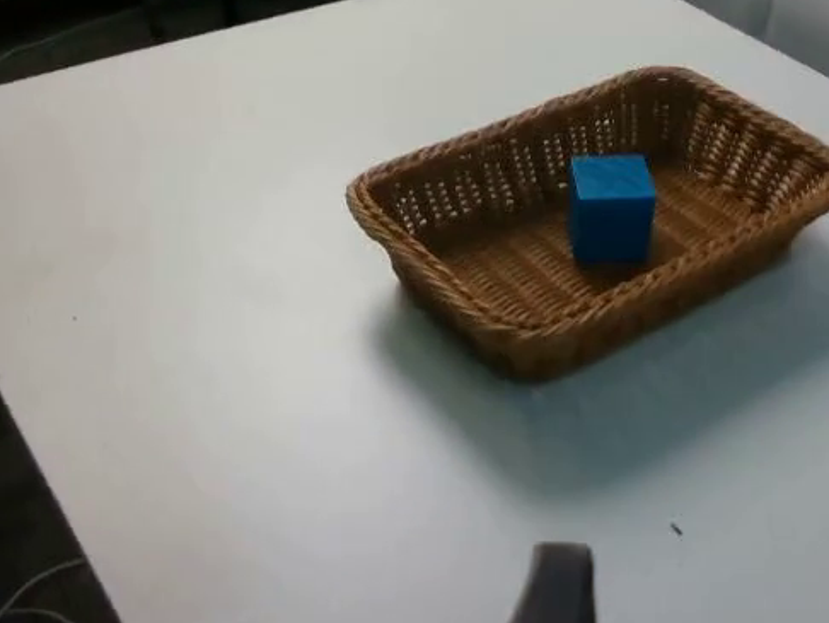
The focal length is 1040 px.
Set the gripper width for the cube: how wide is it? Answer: approx. 5.4 centimetres
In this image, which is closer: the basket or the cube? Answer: the basket
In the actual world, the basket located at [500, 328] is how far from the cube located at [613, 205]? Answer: approx. 14.8 centimetres
